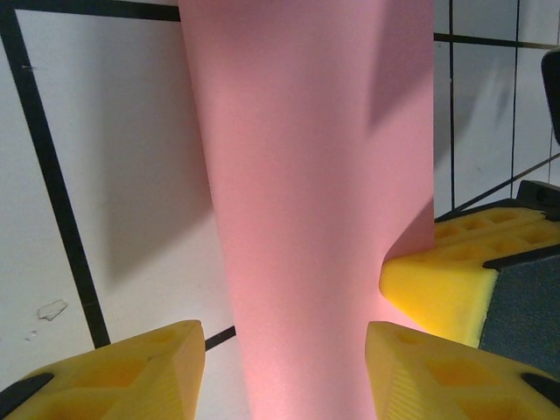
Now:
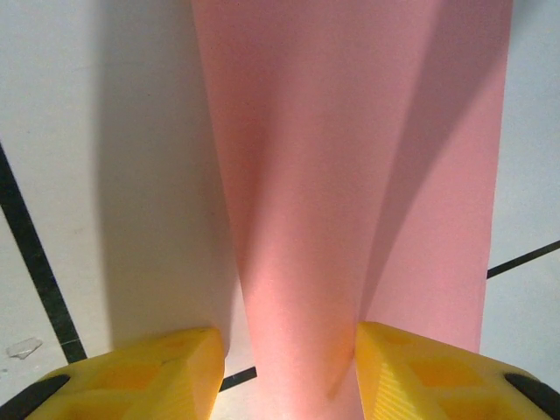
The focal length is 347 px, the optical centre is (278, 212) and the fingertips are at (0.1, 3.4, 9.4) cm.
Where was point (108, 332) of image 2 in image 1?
[122, 298]
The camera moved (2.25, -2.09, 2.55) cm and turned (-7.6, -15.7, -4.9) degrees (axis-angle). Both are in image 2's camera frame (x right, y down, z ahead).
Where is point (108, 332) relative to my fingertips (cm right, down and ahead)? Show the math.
In image 1: (122, 298)
Lens distortion: small
Without the rotation = (122, 298) rotated by (7.6, 15.7, 4.9) degrees = (224, 237)
Shift in x = 224 − 108 = 116 px
Pixels from centre = 224 − 278 = -54 px
Depth = (focal length × move right − pixels from centre × move ahead) / shift = (347 × 2.25 − (-54) × 2.55) / 116 = (780.75 − (-137.7)) / 116 = 918.45 / 116 = 7.9 cm
Right of the camera = (x − centre x) × depth / focal length = (108 − 278) × 7.9 / 347 = -3.9 cm
Down from the camera = (y − centre y) × depth / focal length = (332 − 212) × 7.9 / 347 = 2.7 cm
Offset = (right, down, depth) − fingertips = (-3.9, 2.7, 7.9) − (0.1, 3.4, 9.4) = (-4.0, -0.7, -1.5) cm
Between the fingers? maybe
